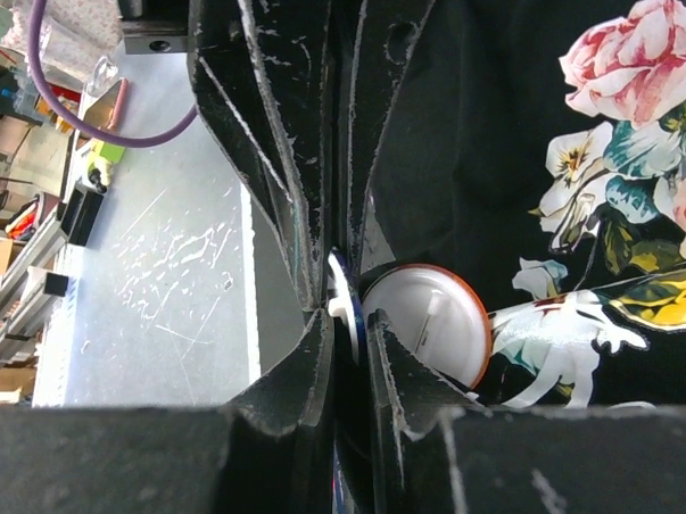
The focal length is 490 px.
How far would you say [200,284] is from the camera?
384mm

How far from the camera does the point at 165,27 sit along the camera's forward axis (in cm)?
14.5

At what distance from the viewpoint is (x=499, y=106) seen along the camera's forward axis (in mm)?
220

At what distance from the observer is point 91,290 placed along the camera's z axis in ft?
1.844

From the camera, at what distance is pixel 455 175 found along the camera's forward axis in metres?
0.227

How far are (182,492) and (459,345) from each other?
0.119 meters

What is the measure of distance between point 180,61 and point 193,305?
31.1 centimetres

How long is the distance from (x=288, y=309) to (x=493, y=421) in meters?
0.269

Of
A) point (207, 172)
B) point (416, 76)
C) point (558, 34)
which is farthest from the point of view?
point (207, 172)

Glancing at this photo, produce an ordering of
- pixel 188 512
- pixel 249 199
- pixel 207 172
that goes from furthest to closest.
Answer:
pixel 207 172 → pixel 249 199 → pixel 188 512

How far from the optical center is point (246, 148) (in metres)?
0.156

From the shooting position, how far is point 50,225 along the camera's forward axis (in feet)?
2.207

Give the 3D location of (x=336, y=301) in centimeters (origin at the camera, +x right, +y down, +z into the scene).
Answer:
(-0.2, 1.3, 13.9)

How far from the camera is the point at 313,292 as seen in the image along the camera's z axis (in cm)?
14.6

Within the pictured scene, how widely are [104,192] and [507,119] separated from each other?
0.543 m

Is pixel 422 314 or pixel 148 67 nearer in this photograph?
pixel 422 314

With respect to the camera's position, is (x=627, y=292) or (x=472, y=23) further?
(x=472, y=23)

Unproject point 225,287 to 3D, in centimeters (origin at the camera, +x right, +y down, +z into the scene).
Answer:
(-8.4, 2.2, 35.6)

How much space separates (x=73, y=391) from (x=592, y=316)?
54.6 centimetres

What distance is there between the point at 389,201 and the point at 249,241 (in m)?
0.126

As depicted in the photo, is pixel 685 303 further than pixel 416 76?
No

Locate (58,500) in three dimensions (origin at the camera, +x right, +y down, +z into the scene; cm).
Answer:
(-1.8, 1.5, 3.1)

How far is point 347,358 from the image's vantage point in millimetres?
123
